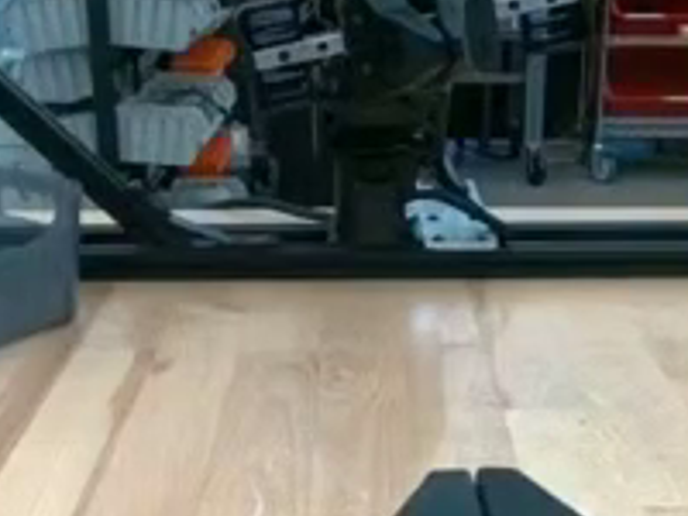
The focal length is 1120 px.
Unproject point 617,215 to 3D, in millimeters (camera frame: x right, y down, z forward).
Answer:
(211, -32, 861)

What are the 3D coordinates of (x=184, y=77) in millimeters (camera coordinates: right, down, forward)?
(-414, -464, 2930)

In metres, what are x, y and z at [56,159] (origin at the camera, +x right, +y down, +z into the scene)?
(-0.186, -0.063, 0.732)

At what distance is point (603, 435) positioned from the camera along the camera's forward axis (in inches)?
20.46

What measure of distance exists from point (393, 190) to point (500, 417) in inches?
9.50

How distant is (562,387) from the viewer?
1.880ft

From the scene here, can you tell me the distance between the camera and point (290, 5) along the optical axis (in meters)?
0.573

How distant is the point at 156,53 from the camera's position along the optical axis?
2.795 meters

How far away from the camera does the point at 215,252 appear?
74.8cm

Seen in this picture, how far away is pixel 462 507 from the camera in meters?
0.094

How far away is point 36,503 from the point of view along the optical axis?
1.523ft

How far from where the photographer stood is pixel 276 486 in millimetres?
477

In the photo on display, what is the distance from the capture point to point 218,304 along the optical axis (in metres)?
0.704

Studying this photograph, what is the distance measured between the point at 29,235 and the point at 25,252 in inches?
2.72
